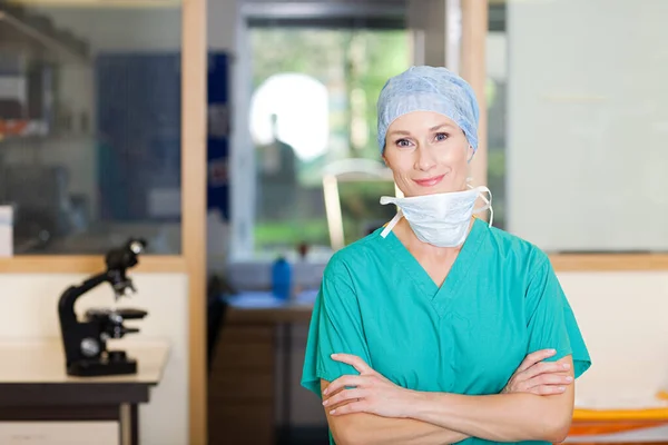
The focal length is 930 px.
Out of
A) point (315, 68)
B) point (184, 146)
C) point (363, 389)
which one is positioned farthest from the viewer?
point (315, 68)

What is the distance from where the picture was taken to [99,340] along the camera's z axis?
2682 mm

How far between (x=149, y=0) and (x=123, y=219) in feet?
2.47

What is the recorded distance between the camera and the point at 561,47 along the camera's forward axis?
327 centimetres

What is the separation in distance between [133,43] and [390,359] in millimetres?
1831

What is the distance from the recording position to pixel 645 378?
3254mm

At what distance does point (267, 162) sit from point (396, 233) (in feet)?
11.3

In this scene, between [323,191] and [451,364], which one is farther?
[323,191]

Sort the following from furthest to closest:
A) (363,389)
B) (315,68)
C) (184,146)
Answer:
(315,68)
(184,146)
(363,389)

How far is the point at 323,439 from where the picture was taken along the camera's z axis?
4.81 m

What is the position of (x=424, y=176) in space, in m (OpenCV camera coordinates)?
(0.17, -0.09, 1.73)

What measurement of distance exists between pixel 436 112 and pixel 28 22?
1916mm

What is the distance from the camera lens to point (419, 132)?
5.71 ft

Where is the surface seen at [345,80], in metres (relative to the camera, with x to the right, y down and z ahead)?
(0.07, -0.81, 5.29)

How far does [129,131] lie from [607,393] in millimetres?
1866

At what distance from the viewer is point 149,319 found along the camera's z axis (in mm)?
3152

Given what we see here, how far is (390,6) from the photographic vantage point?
5.21m

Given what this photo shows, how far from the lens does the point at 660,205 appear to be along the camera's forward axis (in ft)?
10.9

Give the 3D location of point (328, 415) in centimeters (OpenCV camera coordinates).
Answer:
(-1, 37, 177)

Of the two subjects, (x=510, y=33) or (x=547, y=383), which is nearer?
(x=547, y=383)

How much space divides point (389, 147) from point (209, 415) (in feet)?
9.37

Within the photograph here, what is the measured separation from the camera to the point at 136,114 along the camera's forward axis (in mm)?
3182
